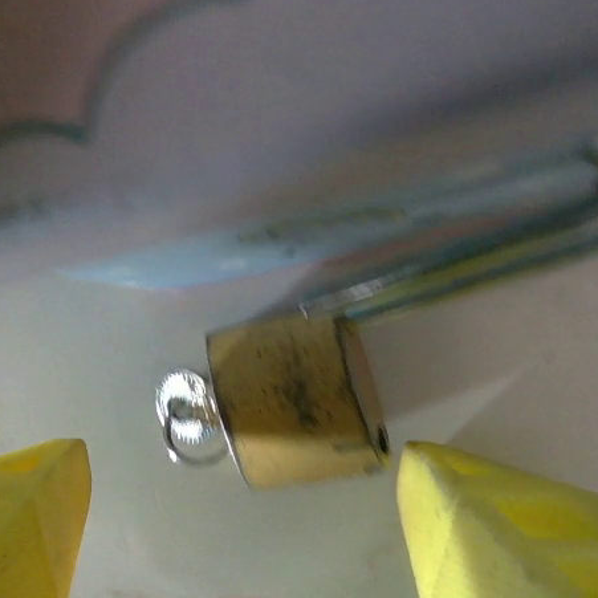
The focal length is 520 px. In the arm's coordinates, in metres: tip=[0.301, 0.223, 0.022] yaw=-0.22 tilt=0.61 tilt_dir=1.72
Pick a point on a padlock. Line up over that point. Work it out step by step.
Padlock: pixel (293, 399)
Spot straight below the gripper: (244, 466)
Offset right in the image ≈ 0.010 m
Offset up in the image ≈ 0.012 m
Image right, in the arm's axes = (cos(yaw), sin(yaw)) = (cos(-0.22), sin(-0.22)) = (0.976, -0.218)
Image up, in the arm's axes = (-sin(yaw), cos(yaw)) = (0.218, 0.976)
Move = offset right × image right + offset up × image up = 0.010 × (0.976, -0.218) + 0.012 × (0.218, 0.976) = (0.012, 0.010) m
Goal = tip + move = (0.301, 0.223) + (0.012, 0.010) = (0.313, 0.233) m
Length of the move = √(0.012² + 0.010²) = 0.016 m
Lined up before the move (within 0.02 m)? 0.016 < 0.02, so yes
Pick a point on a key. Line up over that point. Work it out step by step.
Key: pixel (187, 417)
Spot straight below the gripper: (244, 466)
Offset right in the image ≈ -0.015 m
Offset up in the image ≈ 0.006 m
Image right, in the arm's axes = (cos(yaw), sin(yaw)) = (cos(-0.22), sin(-0.22)) = (0.976, -0.218)
Image up, in the arm's axes = (-sin(yaw), cos(yaw)) = (0.218, 0.976)
Move = offset right × image right + offset up × image up = -0.015 × (0.976, -0.218) + 0.006 × (0.218, 0.976) = (-0.013, 0.009) m
Goal = tip + move = (0.301, 0.223) + (-0.013, 0.009) = (0.288, 0.232) m
Length of the move = √((-0.013)² + 0.009²) = 0.016 m
Lined up before the move (within 0.02 m)? 0.016 < 0.02, so yes
